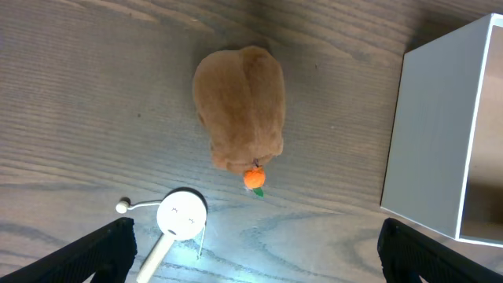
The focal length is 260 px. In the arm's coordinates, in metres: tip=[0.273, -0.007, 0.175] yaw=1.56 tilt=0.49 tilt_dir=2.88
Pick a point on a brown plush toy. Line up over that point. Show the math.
Brown plush toy: at (238, 77)
Spot straight below the gripper: (229, 175)
Offset right in the image: about 0.002 m
Offset up in the image: about 0.086 m
Image right, in the arm's axes = (cos(yaw), sin(yaw)) = (cos(1.56), sin(1.56)) = (0.011, 1.000)
Image up, in the arm's axes = (-sin(yaw), cos(yaw)) = (-1.000, 0.011)
Move = offset right * image right + offset up * image up = 0.002 * (0.011, 1.000) + 0.086 * (-1.000, 0.011) = (-0.086, 0.003) m
Target = tip + move = (0.273, -0.007) + (-0.086, 0.003) = (0.187, -0.004) m
Length of the move = sqrt((-0.086)^2 + 0.003^2) = 0.086 m
Lined up already (within 0.02 m)? 0.086 >= 0.02, so no
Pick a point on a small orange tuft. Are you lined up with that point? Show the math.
Small orange tuft: at (254, 176)
Spot straight below the gripper: (229, 175)
Offset right in the image: about 0.021 m
Offset up in the image: about 0.005 m
Image right, in the arm's axes = (cos(yaw), sin(yaw)) = (cos(1.56), sin(1.56)) = (0.011, 1.000)
Image up, in the arm's axes = (-sin(yaw), cos(yaw)) = (-1.000, 0.011)
Move = offset right * image right + offset up * image up = 0.021 * (0.011, 1.000) + 0.005 * (-1.000, 0.011) = (-0.005, 0.021) m
Target = tip + move = (0.273, -0.007) + (-0.005, 0.021) = (0.268, 0.014) m
Length of the move = sqrt((-0.005)^2 + 0.021^2) = 0.022 m
Lined up (within 0.02 m)? 0.022 >= 0.02, so no
